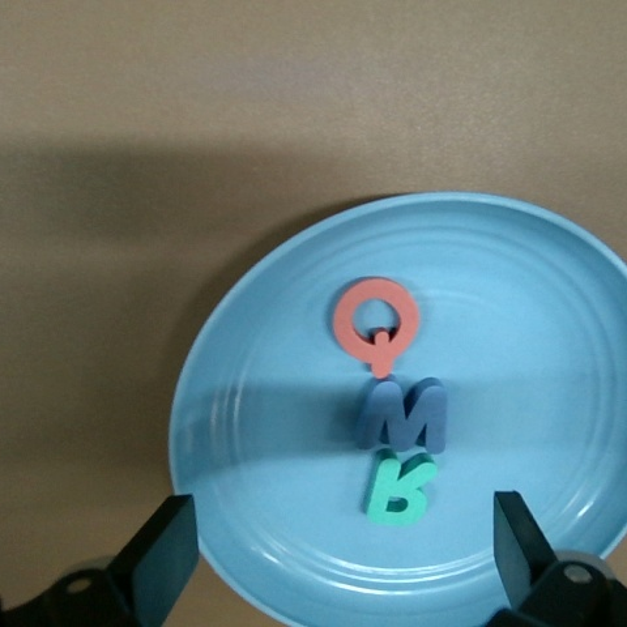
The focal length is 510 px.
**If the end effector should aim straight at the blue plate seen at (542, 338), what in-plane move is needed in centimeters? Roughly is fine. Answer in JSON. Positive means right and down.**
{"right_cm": 8, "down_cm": -4}

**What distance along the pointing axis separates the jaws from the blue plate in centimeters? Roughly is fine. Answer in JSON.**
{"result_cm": 5}

